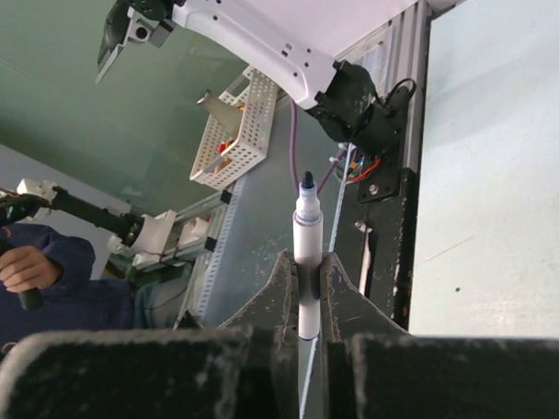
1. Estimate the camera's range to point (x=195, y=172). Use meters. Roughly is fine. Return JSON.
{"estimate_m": 0.99}
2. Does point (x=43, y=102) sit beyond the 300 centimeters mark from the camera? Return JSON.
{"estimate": false}
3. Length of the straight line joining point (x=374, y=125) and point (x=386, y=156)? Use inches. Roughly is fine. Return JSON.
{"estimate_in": 2}
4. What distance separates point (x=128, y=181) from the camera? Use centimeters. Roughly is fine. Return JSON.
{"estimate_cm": 212}
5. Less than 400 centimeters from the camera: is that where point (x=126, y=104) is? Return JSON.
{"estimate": true}
